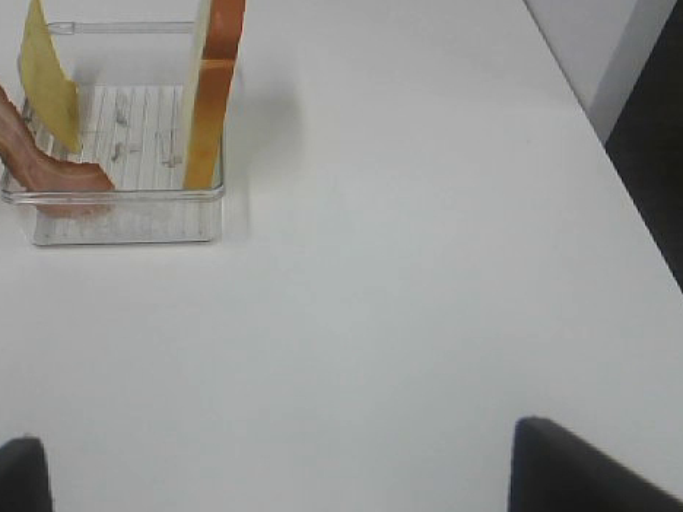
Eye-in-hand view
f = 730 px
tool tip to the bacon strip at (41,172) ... 370 mm
